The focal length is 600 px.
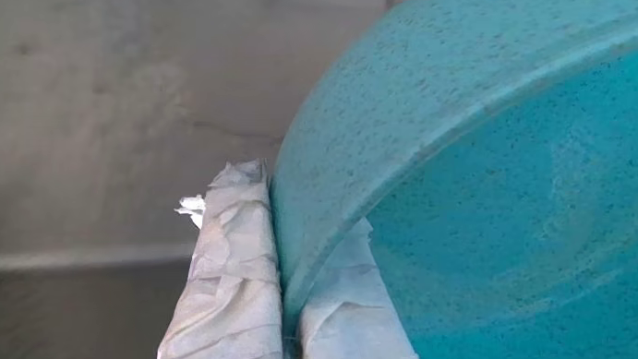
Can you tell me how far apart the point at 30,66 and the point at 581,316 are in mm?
320

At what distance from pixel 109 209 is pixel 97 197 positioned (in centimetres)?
1.3

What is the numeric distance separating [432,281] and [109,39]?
269mm

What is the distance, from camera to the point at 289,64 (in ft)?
1.364

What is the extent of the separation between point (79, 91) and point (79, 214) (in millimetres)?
88

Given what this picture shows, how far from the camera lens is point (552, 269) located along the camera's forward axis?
184 millimetres

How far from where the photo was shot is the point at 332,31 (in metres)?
0.419

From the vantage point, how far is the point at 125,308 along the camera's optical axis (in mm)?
378

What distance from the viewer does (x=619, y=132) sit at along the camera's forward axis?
0.166 metres

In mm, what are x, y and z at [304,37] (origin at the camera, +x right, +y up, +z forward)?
(-10, 96, 413)

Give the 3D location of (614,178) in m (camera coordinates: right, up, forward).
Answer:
(0.077, 0.000, 0.172)

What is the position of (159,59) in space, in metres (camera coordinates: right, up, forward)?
(-0.102, 0.078, 0.379)

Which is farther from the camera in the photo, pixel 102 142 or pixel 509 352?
pixel 102 142

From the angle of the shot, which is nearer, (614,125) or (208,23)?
(614,125)

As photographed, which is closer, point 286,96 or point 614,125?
point 614,125

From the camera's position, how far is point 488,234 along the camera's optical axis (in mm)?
179

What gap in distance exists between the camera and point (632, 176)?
0.563 feet

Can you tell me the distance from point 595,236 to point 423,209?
48 mm

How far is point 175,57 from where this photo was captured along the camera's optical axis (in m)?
0.383

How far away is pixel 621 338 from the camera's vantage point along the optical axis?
17.5 cm

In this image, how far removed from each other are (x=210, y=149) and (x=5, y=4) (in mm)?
161
